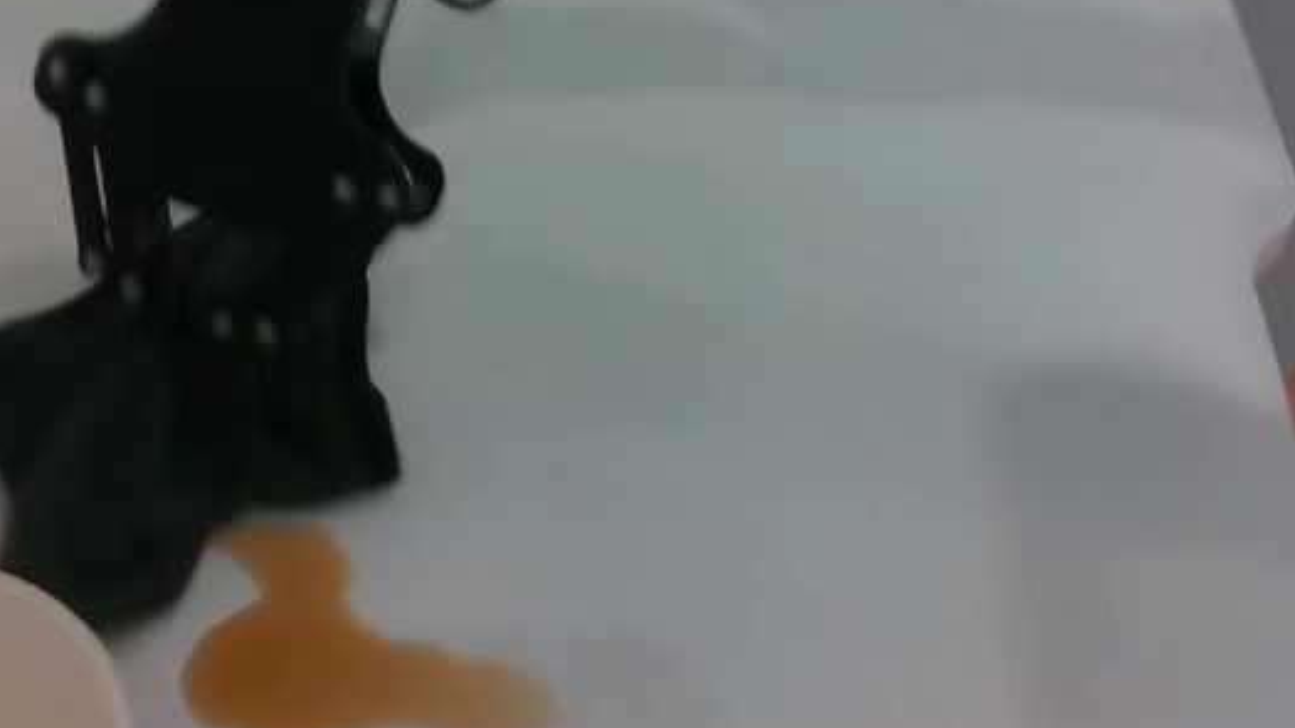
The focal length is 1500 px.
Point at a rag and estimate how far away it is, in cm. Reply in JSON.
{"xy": [156, 440], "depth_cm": 33.1}
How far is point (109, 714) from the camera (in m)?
0.205
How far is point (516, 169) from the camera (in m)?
0.474
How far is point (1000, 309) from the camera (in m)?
0.433
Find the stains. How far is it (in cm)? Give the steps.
Position in the image: (353, 682)
Endpoints: (227, 618), (559, 703)
Span in the image = sqrt((559 - 227)**2 + (703 - 618)**2) = 343 px
Real span ~ 7.2 cm
Distance = focal length * real span / span in the image = 1500 * 7.2 / 343 = 31.5 cm
